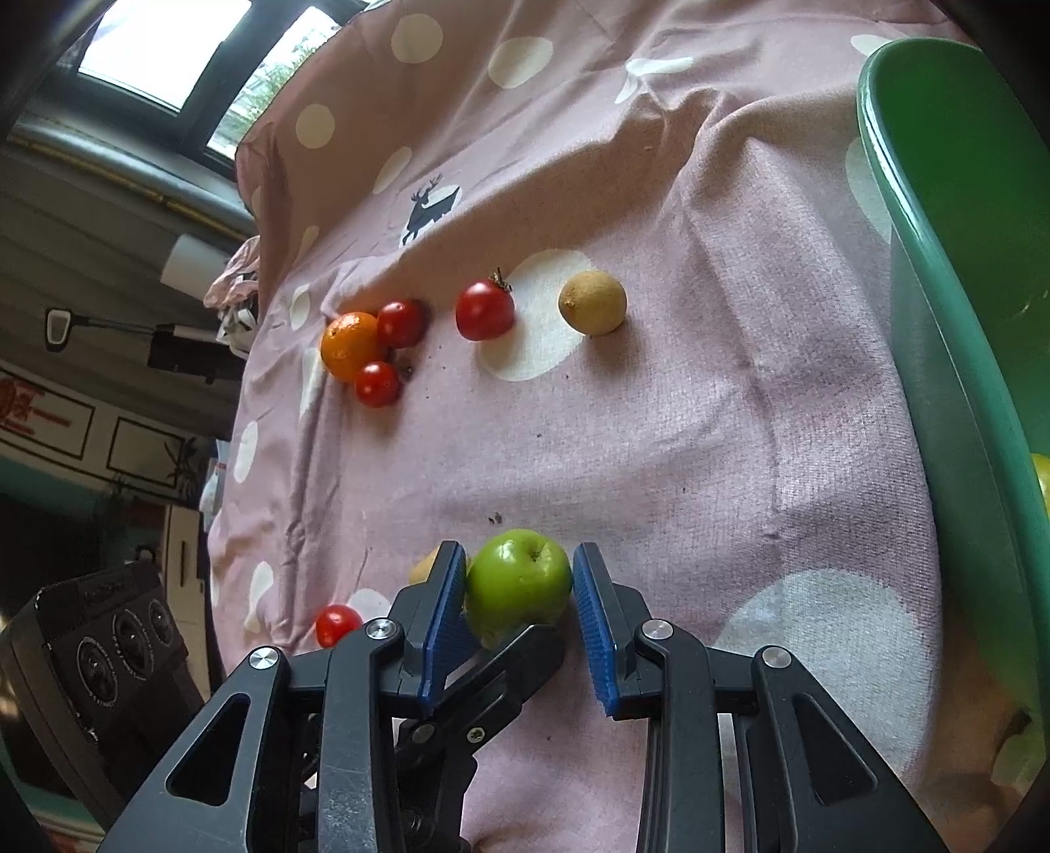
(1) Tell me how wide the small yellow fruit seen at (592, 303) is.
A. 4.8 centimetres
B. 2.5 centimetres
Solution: B. 2.5 centimetres
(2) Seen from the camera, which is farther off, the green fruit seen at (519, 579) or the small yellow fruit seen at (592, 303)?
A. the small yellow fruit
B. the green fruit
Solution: A. the small yellow fruit
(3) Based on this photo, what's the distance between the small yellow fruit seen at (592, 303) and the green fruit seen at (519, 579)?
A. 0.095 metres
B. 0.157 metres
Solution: A. 0.095 metres
